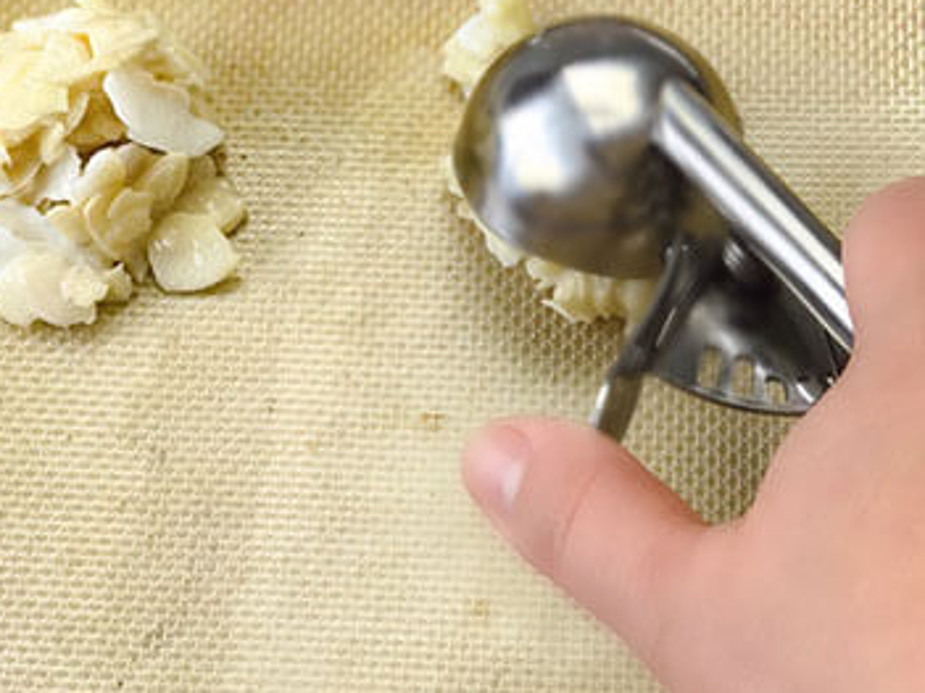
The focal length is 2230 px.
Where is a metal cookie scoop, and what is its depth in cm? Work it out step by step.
Location: (654, 209)
Edge pixels: (512, 51), (818, 393)
Size in pixels = √((818 − 512)² + (393 − 51)²) = 459 px
True size ≈ 7.3 cm
Depth = focal length × true size / size in pixels = 2230 × 7.3 / 459 = 35.5 cm
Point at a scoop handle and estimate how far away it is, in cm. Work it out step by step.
Location: (755, 206)
Edge pixels: (662, 88), (852, 349)
Size in pixels = √((852 − 662)² + (349 − 88)²) = 323 px
True size ≈ 4.8 cm
Depth = focal length × true size / size in pixels = 2230 × 4.8 / 323 = 33.1 cm
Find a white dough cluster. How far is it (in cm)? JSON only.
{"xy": [80, 164], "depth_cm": 37.0}
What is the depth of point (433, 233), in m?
0.382
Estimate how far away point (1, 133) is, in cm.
36.4
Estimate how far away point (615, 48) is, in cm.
35.7
